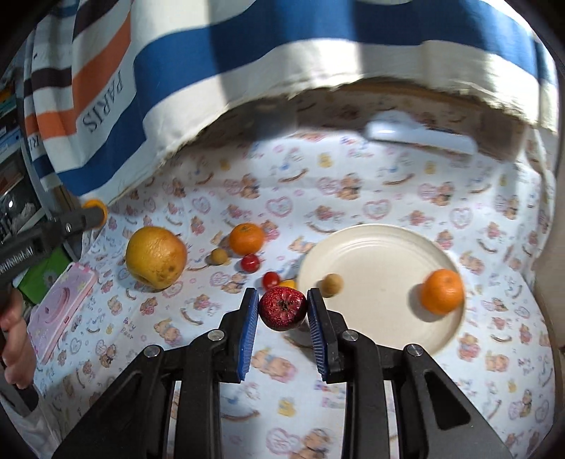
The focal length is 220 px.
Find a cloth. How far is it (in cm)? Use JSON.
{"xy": [353, 197], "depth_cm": 26.6}
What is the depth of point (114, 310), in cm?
24.9
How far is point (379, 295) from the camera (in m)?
0.220
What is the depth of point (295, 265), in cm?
28.3
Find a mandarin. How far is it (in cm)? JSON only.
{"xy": [442, 291], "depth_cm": 16.7}
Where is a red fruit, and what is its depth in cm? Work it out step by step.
Pixel: (282, 308)
Opposite edges: (261, 298), (303, 319)
Span in pixels = sqrt((303 - 261)^2 + (319 - 298)^2) = 47 px
True span: about 2.6 cm
Depth = focal length * true span / span in pixels = 220 * 2.6 / 47 = 12.2 cm
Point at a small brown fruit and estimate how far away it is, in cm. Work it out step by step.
Pixel: (331, 284)
Opposite edges: (328, 274), (335, 295)
Span in pixels = sqrt((335 - 328)^2 + (295 - 274)^2) = 22 px
True span: about 2.4 cm
Depth = focal length * true span / span in pixels = 220 * 2.4 / 22 = 24.0 cm
